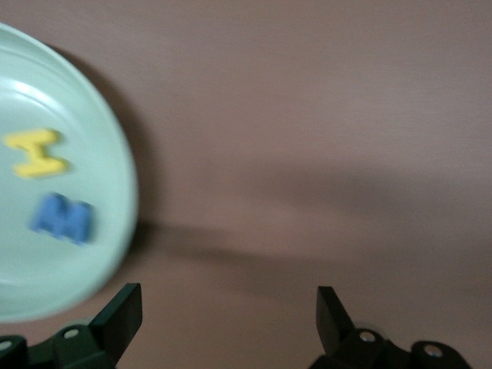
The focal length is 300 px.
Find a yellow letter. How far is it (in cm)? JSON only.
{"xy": [34, 152], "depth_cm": 20.1}
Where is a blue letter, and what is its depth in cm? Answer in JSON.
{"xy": [62, 219], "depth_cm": 21.2}
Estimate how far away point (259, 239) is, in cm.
23.6
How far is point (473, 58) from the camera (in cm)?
21.4
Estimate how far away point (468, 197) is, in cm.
23.8
